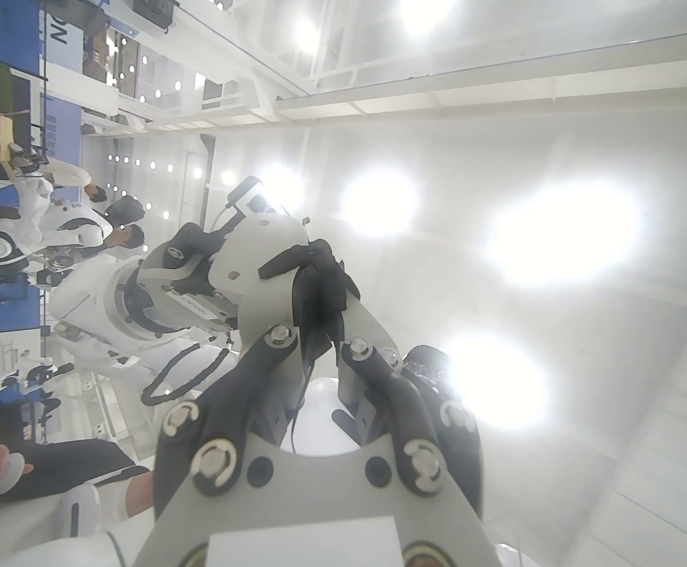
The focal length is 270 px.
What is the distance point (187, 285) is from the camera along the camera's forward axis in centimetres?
18.5

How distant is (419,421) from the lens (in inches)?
3.09

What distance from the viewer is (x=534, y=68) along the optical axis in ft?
5.428

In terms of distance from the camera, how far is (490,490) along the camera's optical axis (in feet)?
8.672

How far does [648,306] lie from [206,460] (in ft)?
9.050

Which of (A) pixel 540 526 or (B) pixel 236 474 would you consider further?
(A) pixel 540 526

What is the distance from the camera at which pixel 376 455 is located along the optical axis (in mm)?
72

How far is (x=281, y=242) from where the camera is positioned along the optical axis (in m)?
0.157

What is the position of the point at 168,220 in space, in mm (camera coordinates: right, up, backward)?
(-4168, 1505, -6096)

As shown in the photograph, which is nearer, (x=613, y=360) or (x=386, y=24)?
(x=613, y=360)

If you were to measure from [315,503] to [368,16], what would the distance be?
4.499 meters

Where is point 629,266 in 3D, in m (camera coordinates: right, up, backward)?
(1.848, 0.121, -1.921)

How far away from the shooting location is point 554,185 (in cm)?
209.3

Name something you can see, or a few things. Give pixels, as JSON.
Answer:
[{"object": "thin black zip tie", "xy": [307, 374]}]

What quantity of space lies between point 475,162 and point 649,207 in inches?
46.58

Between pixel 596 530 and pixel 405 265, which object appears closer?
pixel 596 530

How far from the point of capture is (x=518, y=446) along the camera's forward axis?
8.173ft

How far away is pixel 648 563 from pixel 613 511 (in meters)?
0.261
